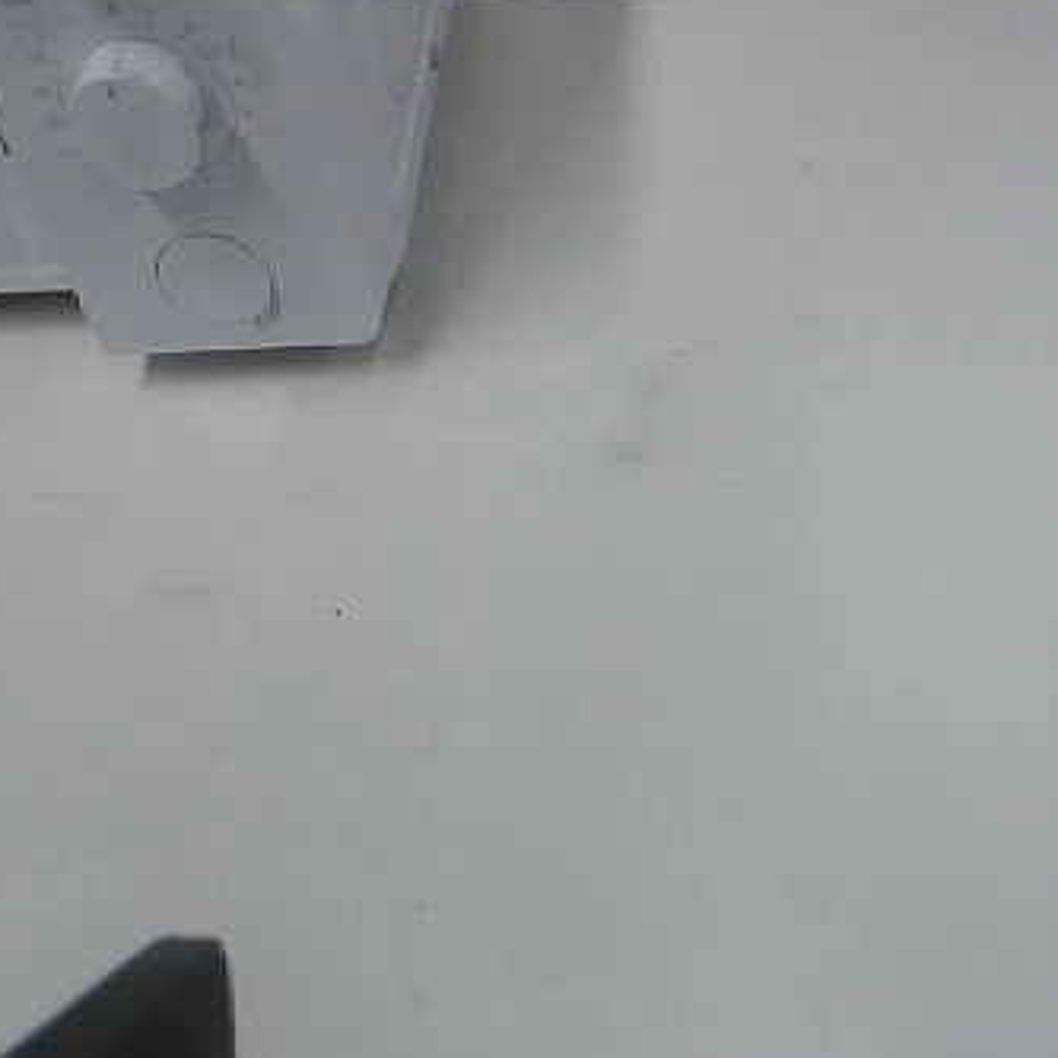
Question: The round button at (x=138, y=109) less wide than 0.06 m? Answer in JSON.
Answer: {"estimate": true}

